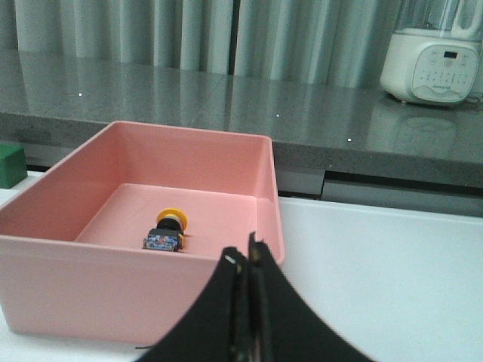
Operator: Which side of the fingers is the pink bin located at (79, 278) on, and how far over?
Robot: 5.1in to the left, roughly.
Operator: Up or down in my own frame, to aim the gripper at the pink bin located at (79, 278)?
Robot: The gripper should go down.
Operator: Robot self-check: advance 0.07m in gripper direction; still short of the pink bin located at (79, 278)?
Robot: yes
